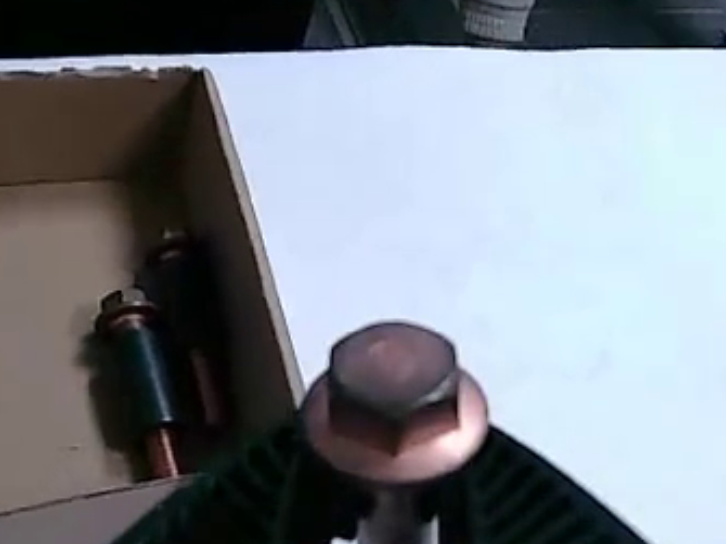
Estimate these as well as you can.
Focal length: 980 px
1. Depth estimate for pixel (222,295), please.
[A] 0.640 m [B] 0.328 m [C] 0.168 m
B
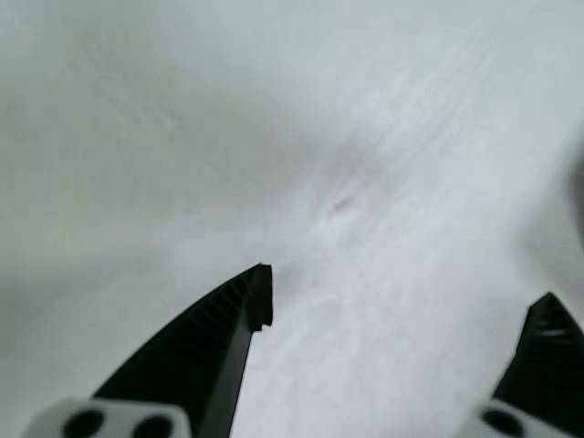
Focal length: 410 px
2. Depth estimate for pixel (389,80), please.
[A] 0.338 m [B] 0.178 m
B
